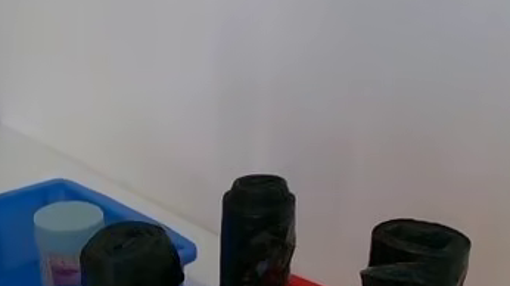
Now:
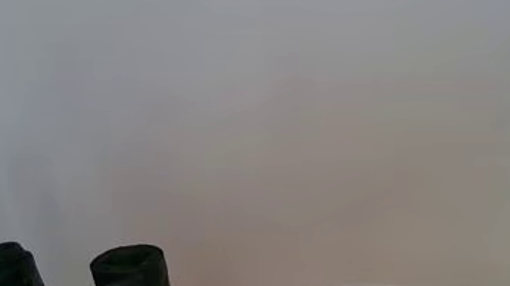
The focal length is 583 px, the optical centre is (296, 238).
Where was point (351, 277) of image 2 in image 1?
out of view
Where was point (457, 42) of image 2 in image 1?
out of view
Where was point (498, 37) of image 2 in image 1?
out of view
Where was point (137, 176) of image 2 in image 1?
[418, 142]
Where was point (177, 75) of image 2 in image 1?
out of view
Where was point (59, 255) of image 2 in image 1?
hidden
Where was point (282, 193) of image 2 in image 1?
out of view
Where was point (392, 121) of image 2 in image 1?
out of view
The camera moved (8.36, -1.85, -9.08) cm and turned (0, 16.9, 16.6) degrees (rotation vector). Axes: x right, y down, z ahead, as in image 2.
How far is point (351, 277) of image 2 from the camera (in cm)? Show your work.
Match in image 1: out of view, so can't triangulate
Estimated depth: about 51.2 cm
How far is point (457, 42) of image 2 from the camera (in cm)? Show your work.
Match in image 1: out of view, so can't triangulate
Estimated depth: about 40.0 cm
